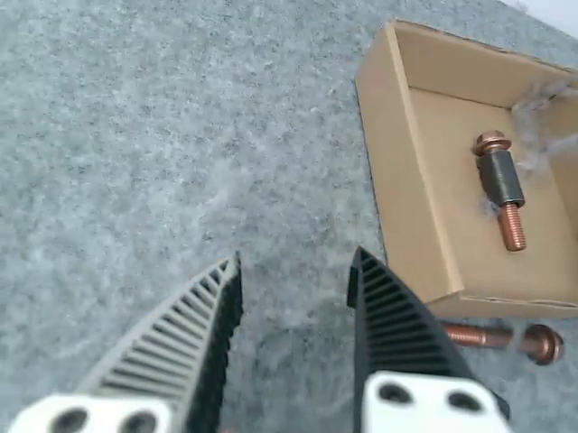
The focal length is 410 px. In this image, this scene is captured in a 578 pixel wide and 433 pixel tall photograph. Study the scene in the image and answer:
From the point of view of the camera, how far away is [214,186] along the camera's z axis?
198 millimetres

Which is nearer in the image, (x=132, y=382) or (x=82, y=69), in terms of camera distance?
(x=132, y=382)

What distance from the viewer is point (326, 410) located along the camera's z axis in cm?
16.4

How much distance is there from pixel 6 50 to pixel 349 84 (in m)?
0.190

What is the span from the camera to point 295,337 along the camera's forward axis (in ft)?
0.572

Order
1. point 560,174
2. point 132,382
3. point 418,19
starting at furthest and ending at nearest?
point 418,19, point 560,174, point 132,382

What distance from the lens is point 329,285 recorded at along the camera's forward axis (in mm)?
190

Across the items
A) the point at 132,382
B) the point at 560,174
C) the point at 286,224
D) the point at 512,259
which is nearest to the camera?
the point at 132,382

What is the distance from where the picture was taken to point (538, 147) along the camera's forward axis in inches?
11.24

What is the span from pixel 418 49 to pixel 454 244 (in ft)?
0.387

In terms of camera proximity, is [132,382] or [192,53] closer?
[132,382]

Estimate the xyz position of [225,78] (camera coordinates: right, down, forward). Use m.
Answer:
(-0.036, -0.081, 0.235)

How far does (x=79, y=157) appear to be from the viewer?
186 mm

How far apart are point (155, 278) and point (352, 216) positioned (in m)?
0.102

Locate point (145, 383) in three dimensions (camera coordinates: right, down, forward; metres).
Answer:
(-0.028, 0.033, 0.081)

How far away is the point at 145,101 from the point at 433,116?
0.180m

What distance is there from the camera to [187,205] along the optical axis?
0.622ft

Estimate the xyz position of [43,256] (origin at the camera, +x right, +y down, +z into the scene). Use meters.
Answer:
(-0.096, 0.015, 0.161)

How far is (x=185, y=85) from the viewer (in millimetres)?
224

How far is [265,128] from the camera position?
0.739 feet

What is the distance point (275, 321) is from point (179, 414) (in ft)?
0.337

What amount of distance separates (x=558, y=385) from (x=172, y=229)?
204mm

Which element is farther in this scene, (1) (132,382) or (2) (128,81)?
(2) (128,81)
